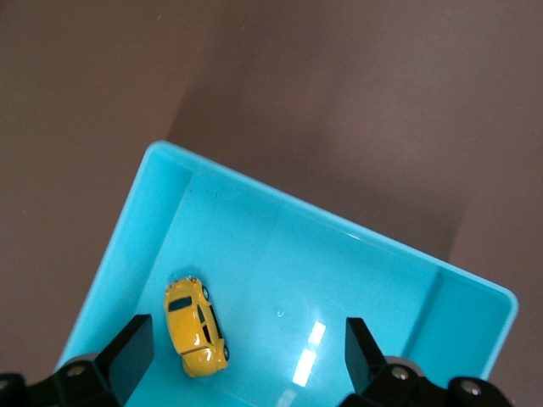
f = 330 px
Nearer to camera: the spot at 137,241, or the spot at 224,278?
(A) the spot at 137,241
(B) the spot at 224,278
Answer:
(A)
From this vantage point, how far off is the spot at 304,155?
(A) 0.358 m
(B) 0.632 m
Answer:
(A)
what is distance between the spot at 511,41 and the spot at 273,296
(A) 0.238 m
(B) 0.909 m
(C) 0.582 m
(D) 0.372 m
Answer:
(D)
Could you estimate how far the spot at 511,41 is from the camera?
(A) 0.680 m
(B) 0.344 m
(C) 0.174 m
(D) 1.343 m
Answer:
(B)
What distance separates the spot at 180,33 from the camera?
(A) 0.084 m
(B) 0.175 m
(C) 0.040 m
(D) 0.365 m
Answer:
(D)
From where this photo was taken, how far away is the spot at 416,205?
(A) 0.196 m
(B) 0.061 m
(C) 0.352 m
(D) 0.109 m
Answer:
(C)
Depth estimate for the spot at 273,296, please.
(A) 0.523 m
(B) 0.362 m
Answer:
(B)
